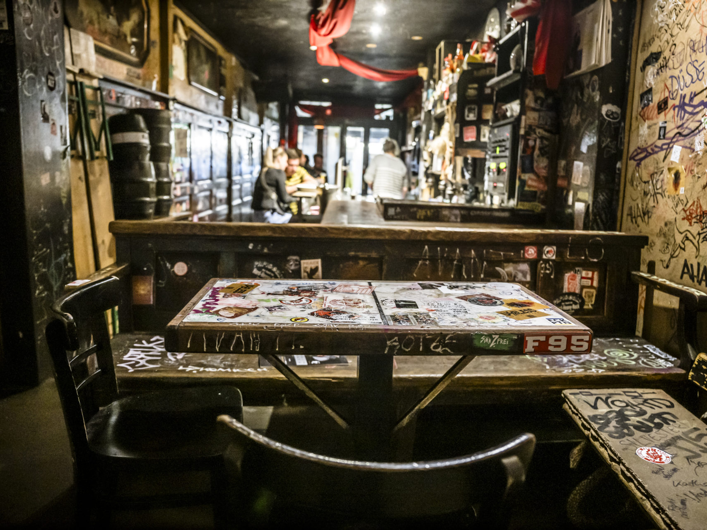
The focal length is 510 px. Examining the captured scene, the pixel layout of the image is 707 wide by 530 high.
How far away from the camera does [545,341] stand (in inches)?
60.1

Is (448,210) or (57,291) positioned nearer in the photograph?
(57,291)

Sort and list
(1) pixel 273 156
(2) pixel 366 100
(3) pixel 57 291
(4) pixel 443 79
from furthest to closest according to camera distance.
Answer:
(2) pixel 366 100, (1) pixel 273 156, (4) pixel 443 79, (3) pixel 57 291

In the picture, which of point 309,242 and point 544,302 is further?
point 309,242

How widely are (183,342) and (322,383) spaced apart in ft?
2.67

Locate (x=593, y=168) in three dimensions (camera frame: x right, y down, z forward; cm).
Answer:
(162, -65, 335)

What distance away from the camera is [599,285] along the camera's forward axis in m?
2.86

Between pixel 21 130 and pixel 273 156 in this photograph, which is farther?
pixel 273 156

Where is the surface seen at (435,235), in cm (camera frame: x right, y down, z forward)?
(44, -16, 271)

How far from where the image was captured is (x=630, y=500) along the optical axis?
6.50 ft

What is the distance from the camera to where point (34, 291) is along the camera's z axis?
9.92 feet

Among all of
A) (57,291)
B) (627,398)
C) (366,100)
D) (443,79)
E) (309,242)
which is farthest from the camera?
(366,100)

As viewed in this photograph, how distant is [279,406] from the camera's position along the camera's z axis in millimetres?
2356

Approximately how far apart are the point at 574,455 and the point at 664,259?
138cm

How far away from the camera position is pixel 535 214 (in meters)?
4.01

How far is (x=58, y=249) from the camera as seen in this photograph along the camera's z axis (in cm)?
325

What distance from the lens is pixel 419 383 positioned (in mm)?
2134

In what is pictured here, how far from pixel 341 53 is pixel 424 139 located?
2.30 metres

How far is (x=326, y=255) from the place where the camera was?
9.01 feet

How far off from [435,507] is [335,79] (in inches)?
495

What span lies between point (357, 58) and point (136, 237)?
25.5ft

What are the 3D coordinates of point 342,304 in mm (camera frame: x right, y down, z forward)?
(-37, 139, 1760)

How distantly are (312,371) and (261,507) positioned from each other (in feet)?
4.27
